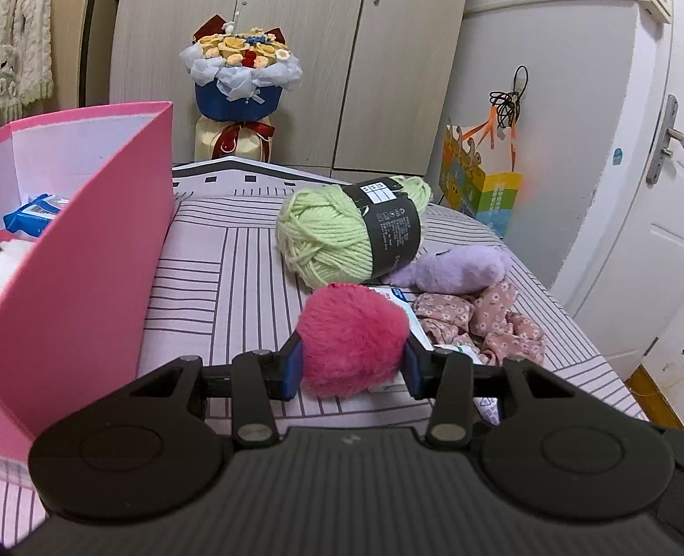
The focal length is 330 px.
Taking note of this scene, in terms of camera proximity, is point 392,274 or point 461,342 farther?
point 392,274

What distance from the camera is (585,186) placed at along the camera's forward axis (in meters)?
0.49

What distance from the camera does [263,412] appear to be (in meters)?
0.07

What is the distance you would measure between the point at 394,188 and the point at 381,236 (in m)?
0.04

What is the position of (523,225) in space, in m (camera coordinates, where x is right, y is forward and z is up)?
(0.422, 0.675, 0.119)

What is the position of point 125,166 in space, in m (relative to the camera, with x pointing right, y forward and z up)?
(-0.109, 0.132, 0.054)

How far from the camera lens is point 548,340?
24.8 centimetres

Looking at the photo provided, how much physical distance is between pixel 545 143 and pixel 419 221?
589 mm

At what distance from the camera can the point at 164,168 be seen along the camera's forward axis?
0.782 feet

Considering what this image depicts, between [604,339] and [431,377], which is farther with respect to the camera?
[604,339]

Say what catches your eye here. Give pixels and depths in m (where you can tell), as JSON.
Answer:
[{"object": "pink pompom", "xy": [352, 336], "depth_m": 0.138}, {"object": "pink box", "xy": [103, 235], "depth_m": 0.110}, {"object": "blue packet", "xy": [34, 210]}]

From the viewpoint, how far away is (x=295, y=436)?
0.06 meters

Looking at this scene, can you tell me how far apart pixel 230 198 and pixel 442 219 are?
269 mm

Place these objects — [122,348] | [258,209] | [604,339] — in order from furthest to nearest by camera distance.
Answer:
1. [604,339]
2. [258,209]
3. [122,348]

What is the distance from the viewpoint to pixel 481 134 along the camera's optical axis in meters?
0.66

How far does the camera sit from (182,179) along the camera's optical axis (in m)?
0.40

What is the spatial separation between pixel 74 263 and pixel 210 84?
61.1cm

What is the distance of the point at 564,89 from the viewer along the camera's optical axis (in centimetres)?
50.3
